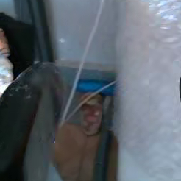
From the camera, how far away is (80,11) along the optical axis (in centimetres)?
89.6

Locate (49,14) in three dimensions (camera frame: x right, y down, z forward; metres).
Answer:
(-0.127, -0.237, 0.918)

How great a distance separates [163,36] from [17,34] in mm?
194

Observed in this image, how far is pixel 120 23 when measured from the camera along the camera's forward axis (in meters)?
0.334

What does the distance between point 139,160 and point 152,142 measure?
5.0 cm

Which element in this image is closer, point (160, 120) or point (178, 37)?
point (178, 37)

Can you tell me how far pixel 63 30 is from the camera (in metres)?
0.945

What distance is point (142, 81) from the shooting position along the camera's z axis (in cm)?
33.9

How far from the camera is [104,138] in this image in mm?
878

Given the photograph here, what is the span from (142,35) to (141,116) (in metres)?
0.107

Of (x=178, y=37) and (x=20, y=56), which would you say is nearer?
(x=178, y=37)

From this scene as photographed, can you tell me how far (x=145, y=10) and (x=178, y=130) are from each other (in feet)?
0.514

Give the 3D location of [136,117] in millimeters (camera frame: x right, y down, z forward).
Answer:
(58, 33, 371)

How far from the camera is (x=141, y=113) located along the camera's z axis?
0.364 metres

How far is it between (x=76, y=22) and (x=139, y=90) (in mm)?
619

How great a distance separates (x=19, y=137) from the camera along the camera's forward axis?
0.064 m

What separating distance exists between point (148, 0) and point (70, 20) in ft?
2.161

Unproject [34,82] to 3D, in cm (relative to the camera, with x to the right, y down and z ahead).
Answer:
(-1.5, -0.2, 7.9)

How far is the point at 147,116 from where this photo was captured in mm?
362

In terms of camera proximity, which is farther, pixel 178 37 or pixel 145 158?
pixel 145 158

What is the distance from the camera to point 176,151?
0.387 meters
